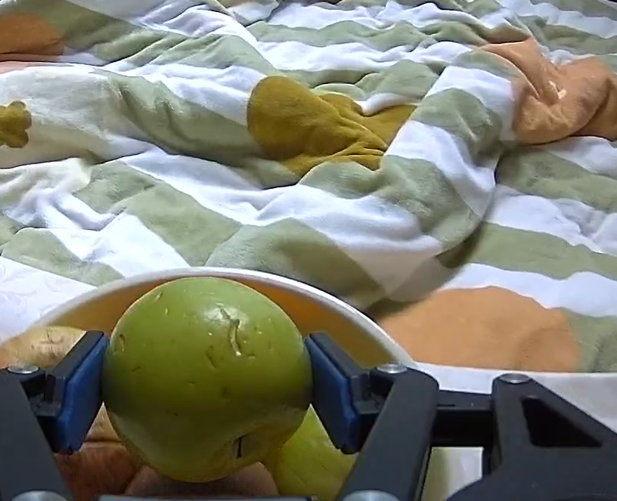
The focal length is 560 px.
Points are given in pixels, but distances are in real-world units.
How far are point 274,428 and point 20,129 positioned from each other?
59.9cm

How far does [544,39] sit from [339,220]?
1.876ft

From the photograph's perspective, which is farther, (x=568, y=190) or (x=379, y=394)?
(x=568, y=190)

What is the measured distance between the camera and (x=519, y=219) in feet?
1.88

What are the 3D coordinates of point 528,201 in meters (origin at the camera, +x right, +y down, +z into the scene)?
(0.245, -0.050, 0.591)

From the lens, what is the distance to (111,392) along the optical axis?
0.12 meters

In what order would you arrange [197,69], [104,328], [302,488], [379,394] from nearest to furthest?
[379,394]
[302,488]
[104,328]
[197,69]

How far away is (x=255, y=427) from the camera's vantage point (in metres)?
0.12

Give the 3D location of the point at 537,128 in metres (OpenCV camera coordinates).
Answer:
(0.278, -0.138, 0.626)

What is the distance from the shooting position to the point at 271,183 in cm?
57.7

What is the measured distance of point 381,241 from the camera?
1.490ft

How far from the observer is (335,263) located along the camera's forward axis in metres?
0.44

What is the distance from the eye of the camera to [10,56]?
68.8 centimetres

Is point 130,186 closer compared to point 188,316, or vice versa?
point 188,316

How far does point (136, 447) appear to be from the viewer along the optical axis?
0.12 meters

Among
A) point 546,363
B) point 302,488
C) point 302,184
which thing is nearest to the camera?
point 302,488

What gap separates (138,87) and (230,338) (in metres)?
0.57

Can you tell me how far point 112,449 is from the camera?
6.53 inches

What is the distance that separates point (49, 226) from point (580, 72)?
0.69 m

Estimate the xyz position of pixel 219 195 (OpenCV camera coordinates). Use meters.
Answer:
(-0.090, -0.056, 0.570)

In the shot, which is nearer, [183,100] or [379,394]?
[379,394]
